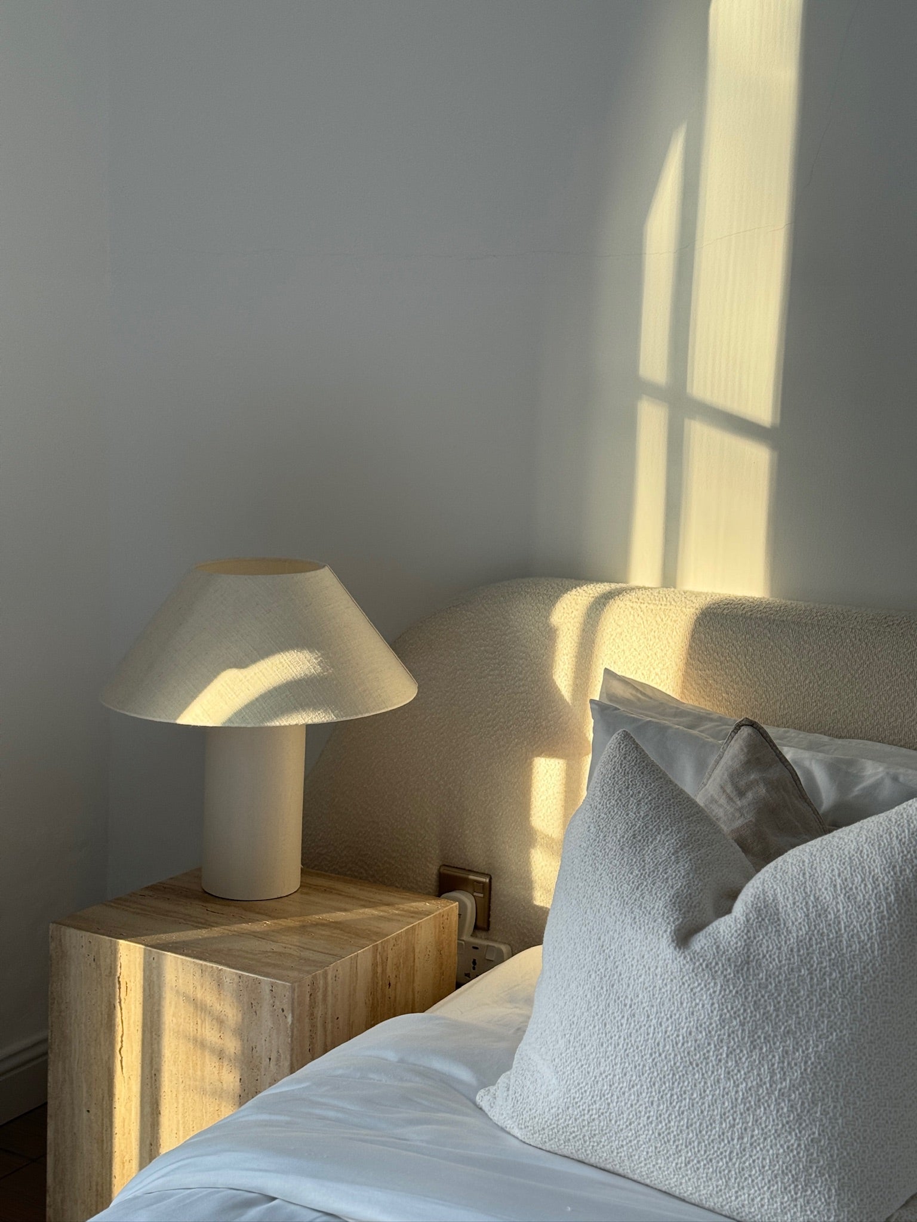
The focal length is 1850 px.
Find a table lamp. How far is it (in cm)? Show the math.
Pixel: (256, 700)
Edges: (241, 898), (268, 561)
Size in pixels = √((268 − 241)² + (898 − 561)²) = 338 px
Real size ≈ 40.4 cm
Distance = focal length × real size ÷ size in pixels = 1850 × 40.4 ÷ 338 = 221.1 cm
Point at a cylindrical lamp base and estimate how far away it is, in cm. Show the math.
Pixel: (253, 810)
Edges: (248, 898), (257, 726)
Size in pixels = √((257 − 248)² + (898 − 726)²) = 172 px
Real size ≈ 21.3 cm
Distance = focal length × real size ÷ size in pixels = 1850 × 21.3 ÷ 172 = 229.1 cm
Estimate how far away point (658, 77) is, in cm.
231.0
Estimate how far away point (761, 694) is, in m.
2.214
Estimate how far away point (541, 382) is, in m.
2.431
